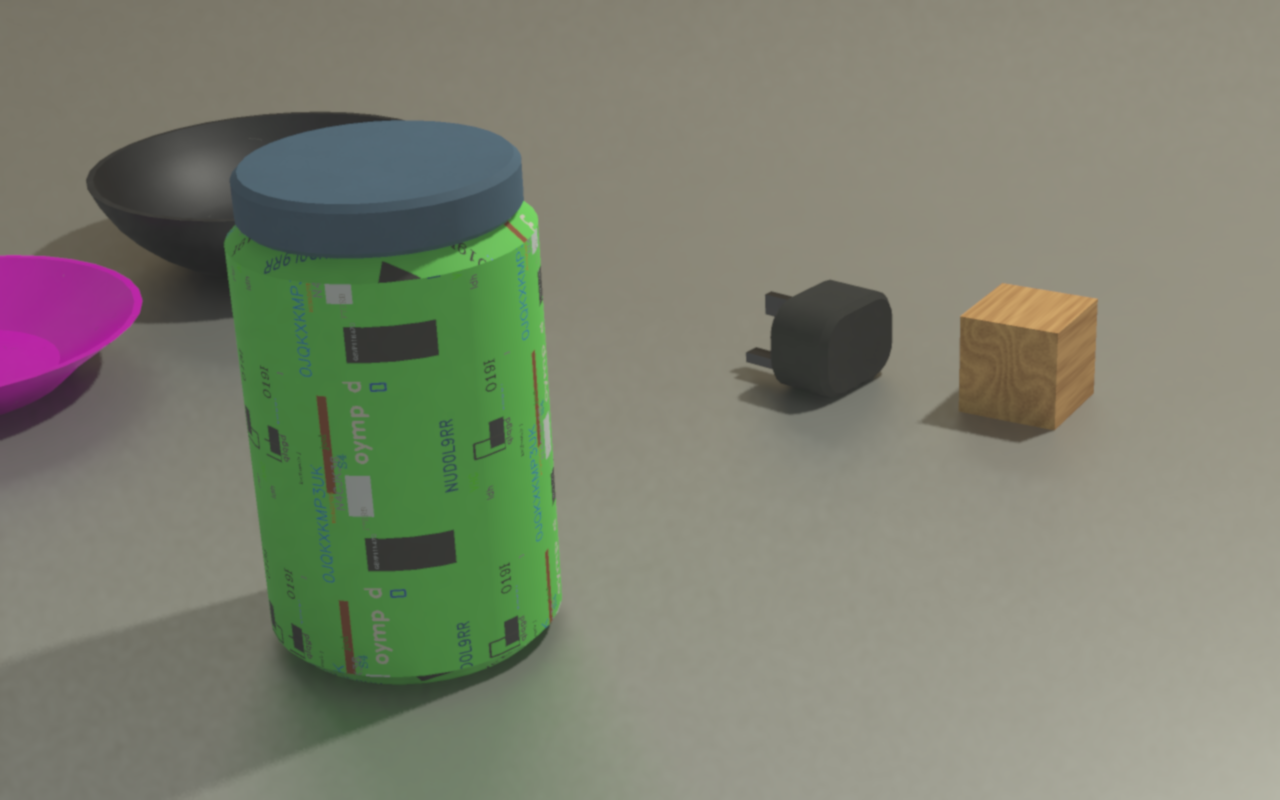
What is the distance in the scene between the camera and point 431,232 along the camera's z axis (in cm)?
57.6

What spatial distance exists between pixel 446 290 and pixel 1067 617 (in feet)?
0.686

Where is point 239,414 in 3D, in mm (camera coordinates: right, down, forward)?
(-146, 5, 810)

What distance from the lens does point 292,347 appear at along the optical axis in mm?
587

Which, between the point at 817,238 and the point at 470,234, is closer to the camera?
the point at 470,234

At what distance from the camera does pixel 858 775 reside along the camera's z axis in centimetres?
57.6

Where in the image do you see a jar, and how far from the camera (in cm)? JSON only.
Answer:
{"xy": [396, 397], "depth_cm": 58.7}

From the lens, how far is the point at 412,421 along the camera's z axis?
591mm

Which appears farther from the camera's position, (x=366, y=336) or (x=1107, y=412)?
(x=1107, y=412)

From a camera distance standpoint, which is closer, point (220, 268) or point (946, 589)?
point (946, 589)

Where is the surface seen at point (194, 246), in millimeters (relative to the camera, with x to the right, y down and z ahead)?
(-180, -62, 900)

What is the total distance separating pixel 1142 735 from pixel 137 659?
28.6 centimetres

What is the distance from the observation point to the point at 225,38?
1332 mm

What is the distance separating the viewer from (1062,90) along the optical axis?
1.153 metres

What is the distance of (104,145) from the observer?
113.5cm

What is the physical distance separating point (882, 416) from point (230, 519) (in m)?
0.229

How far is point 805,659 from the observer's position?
63.2 cm

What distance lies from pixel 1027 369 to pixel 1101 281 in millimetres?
148

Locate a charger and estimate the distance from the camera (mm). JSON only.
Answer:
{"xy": [827, 337], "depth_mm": 784}
